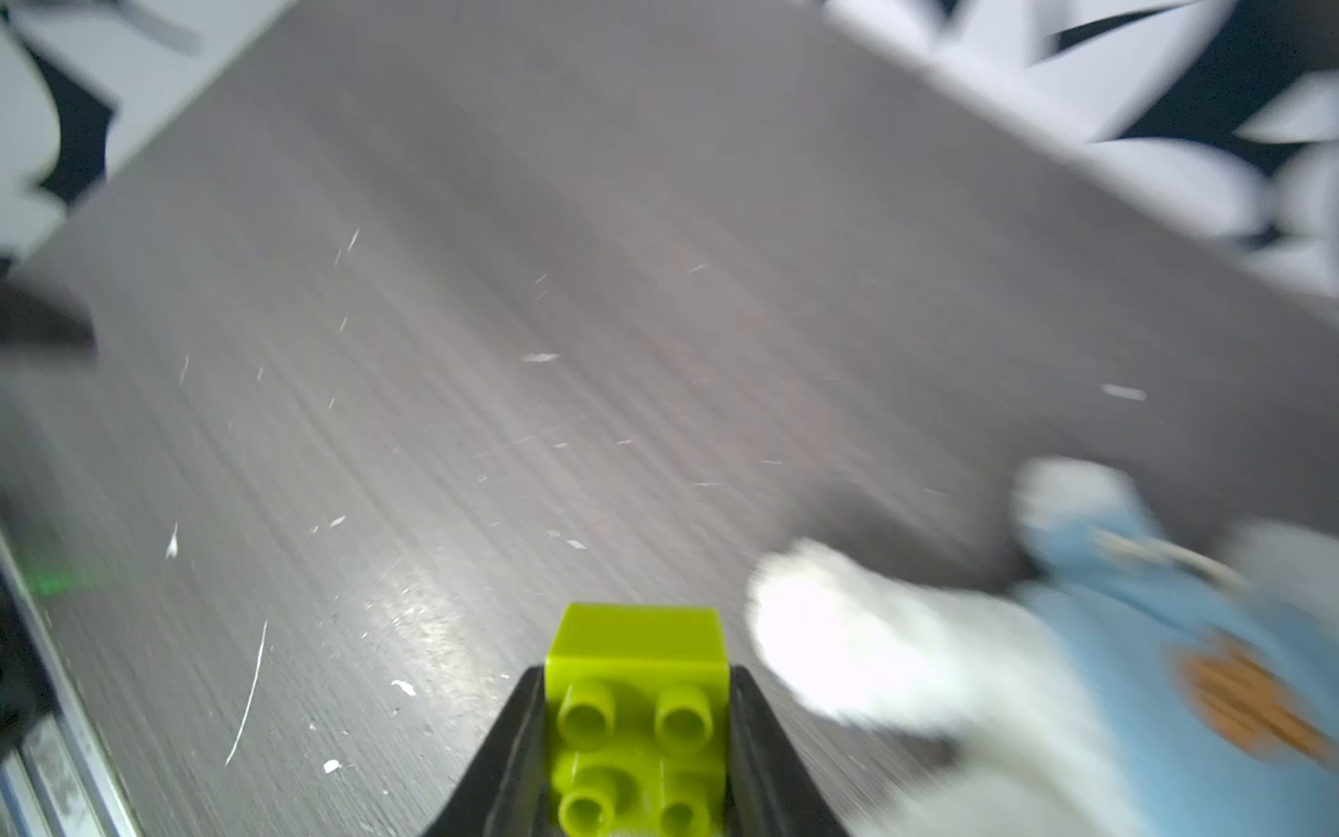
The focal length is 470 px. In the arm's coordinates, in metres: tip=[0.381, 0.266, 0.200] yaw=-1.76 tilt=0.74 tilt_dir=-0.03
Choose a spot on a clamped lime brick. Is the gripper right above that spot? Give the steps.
Clamped lime brick: pixel (639, 664)
Going straight down, the gripper lands at: (648, 689)
Error right in the picture ≈ 0.001 m
Error up in the picture ≈ 0.008 m
Picture right, in the arm's axes = (cos(yaw), sin(yaw)) = (cos(-1.76), sin(-1.76)) = (-0.188, -0.982)
Picture up, in the arm's axes = (-sin(yaw), cos(yaw)) = (0.982, -0.188)
Move = error right · picture right + error up · picture up = 0.001 · (-0.188, -0.982) + 0.008 · (0.982, -0.188) = (0.008, -0.002) m
Goal = tip + move = (0.381, 0.266) + (0.008, -0.002) = (0.389, 0.264) m
Length of the move = √(0.008² + (-0.002)²) = 0.008 m
Lined up (within 0.02 m)? 0.008 < 0.02, so yes
